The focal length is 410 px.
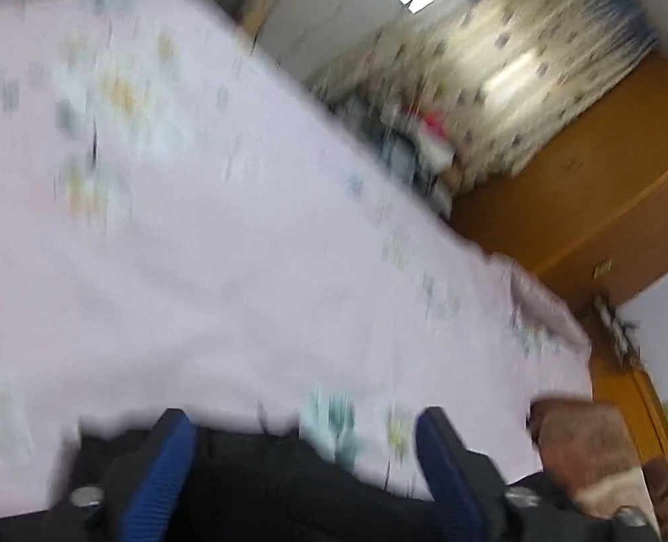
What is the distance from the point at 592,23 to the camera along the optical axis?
1423mm

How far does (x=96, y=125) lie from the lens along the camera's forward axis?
336 mm

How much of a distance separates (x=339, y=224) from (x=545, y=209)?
1.303m

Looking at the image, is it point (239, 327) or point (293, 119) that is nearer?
point (239, 327)

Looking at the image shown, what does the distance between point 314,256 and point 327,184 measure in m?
0.241

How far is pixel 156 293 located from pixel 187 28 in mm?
610

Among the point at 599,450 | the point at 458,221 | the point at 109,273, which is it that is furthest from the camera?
the point at 458,221

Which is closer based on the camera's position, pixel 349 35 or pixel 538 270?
pixel 538 270

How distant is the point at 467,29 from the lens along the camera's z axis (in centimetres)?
154.7

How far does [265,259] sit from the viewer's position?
463mm

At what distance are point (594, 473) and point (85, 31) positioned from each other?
4.343 feet

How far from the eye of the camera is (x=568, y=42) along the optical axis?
1.511 meters

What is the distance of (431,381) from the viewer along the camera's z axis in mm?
635

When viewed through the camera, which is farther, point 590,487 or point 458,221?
point 458,221

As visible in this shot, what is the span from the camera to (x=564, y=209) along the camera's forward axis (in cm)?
151.2

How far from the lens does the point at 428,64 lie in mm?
1677

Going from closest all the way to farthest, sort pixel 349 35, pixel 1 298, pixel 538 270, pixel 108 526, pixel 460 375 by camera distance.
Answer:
pixel 108 526 < pixel 1 298 < pixel 460 375 < pixel 538 270 < pixel 349 35

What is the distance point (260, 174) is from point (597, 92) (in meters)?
1.929

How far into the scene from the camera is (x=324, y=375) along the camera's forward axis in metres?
0.437

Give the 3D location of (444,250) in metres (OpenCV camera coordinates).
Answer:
(0.328, -0.064, 1.181)

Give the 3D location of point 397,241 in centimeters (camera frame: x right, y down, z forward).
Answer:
(13.8, -6.6, 88.5)

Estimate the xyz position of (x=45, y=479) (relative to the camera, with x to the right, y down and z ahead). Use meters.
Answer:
(-0.162, 0.115, 0.166)

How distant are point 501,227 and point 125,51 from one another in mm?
1667
